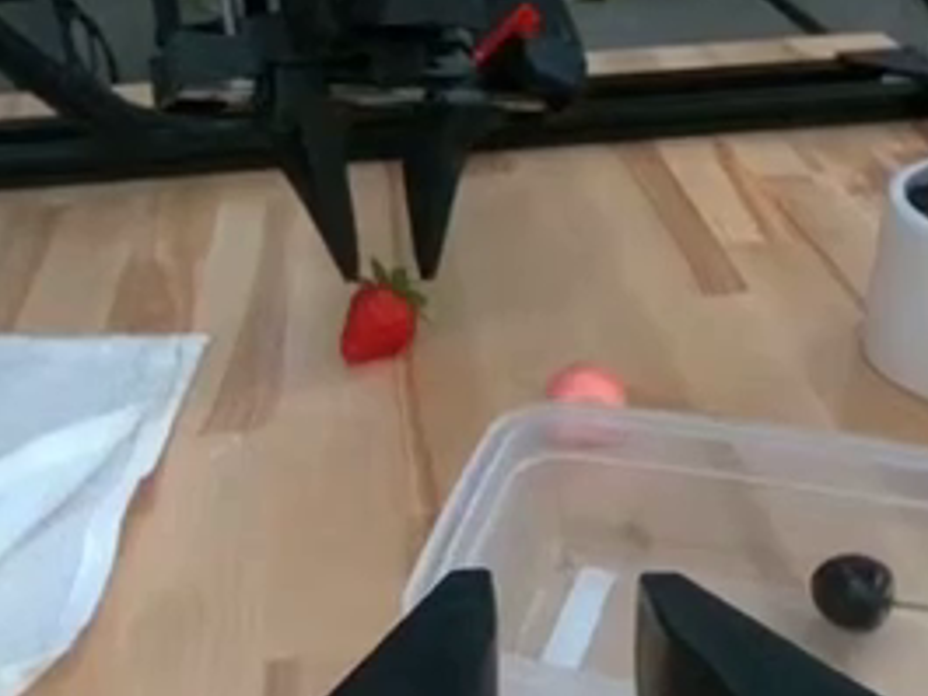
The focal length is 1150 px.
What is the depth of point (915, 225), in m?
0.442
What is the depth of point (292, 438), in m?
0.459
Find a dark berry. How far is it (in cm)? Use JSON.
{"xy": [852, 585], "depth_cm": 34.7}
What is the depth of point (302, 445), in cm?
45.4
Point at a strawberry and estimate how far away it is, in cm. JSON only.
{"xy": [386, 302], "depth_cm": 49.5}
